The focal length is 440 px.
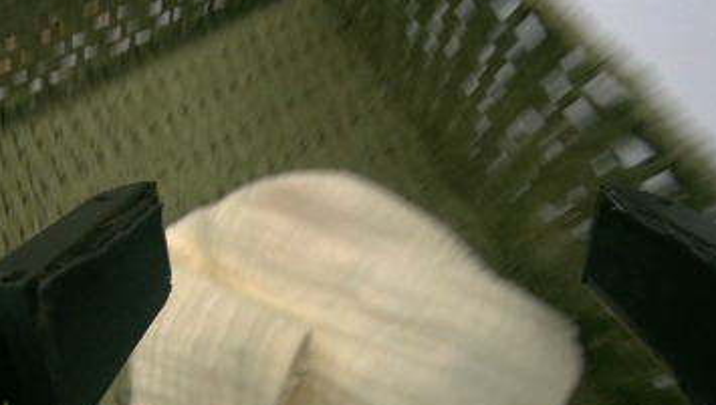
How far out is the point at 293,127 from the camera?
9.12 inches

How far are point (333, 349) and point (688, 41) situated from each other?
0.826ft

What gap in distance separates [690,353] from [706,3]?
270mm

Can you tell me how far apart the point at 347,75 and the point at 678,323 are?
0.659 feet

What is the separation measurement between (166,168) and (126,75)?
0.067 metres

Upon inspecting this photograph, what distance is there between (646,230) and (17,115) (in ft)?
0.980

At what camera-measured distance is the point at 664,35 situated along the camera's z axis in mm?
247

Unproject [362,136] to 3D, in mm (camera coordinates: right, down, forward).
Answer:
(2, -34, 228)

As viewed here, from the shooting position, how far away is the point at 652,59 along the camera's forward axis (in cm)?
24.2

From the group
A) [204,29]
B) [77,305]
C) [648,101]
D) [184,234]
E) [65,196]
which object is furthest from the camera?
[204,29]

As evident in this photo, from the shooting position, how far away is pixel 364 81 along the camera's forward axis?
239mm

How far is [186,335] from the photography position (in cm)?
17.1

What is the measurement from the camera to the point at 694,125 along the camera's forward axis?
227 millimetres

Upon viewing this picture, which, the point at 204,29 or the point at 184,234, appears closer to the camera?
the point at 184,234

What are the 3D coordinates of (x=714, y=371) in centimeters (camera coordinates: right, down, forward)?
(5.2, 2.5, 6.5)

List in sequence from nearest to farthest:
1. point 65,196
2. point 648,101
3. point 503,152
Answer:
point 648,101 → point 503,152 → point 65,196

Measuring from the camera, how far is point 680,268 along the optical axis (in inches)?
2.72

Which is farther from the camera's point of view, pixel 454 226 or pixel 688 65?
pixel 688 65

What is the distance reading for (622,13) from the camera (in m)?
0.253

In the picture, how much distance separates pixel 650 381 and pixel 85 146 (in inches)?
10.89

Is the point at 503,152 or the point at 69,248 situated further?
the point at 503,152

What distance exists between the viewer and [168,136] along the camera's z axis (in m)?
0.234

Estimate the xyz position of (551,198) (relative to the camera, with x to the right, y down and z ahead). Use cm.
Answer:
(6.4, -0.1, 14.7)
